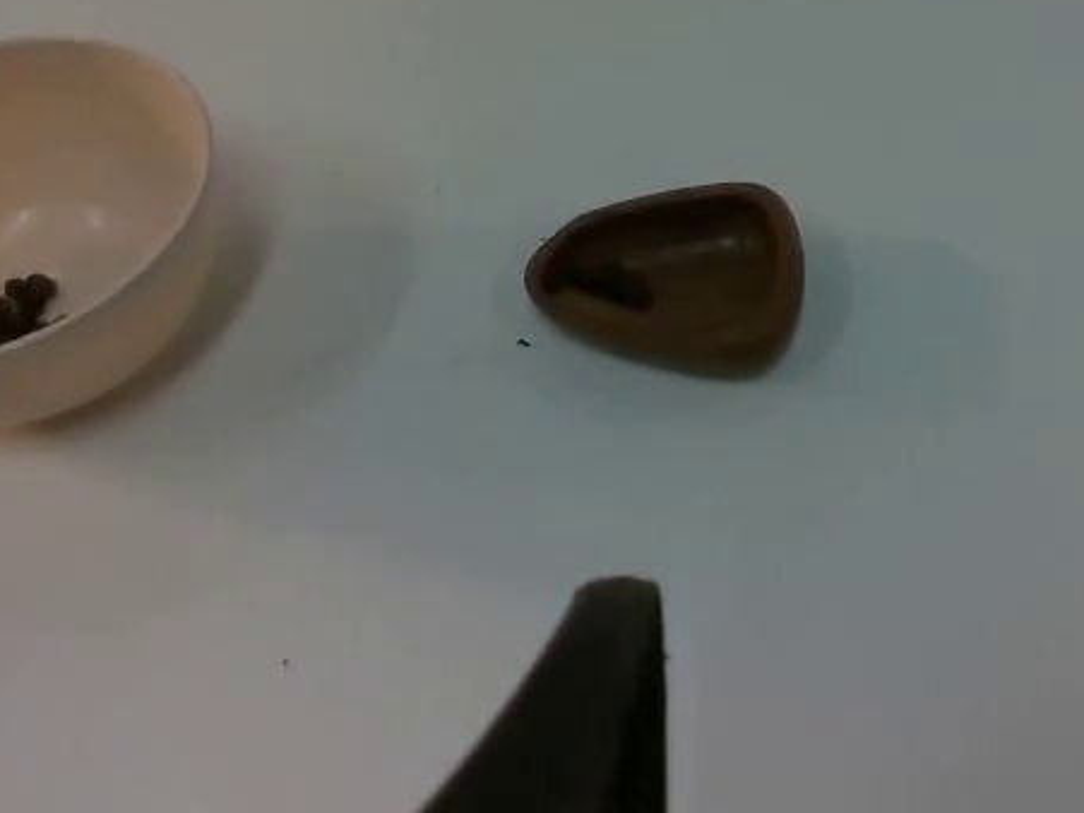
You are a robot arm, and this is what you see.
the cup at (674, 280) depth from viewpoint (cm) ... 50
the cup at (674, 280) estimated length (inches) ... 4
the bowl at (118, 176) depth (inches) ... 21
